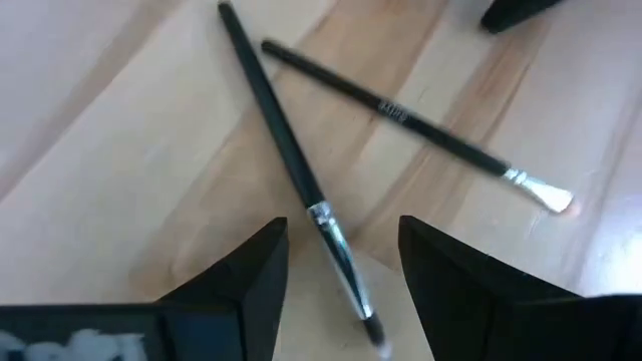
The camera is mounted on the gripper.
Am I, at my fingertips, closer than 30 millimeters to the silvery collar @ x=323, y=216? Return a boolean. true
